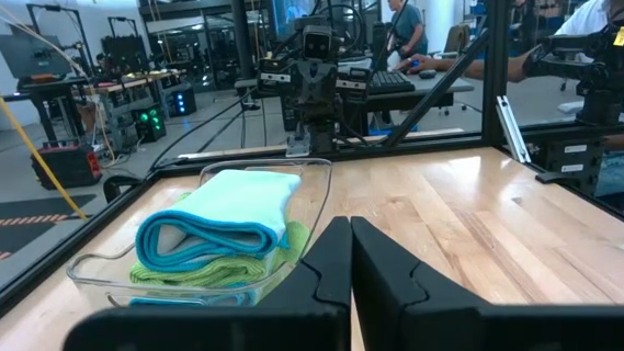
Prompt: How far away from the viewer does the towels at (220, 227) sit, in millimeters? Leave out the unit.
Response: 250

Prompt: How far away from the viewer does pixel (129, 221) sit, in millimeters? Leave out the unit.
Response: 572

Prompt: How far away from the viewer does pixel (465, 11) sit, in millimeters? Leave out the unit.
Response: 3930

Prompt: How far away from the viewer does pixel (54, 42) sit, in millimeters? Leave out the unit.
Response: 3713

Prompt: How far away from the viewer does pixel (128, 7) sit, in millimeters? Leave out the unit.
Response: 4608

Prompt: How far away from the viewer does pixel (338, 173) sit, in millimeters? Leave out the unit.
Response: 672

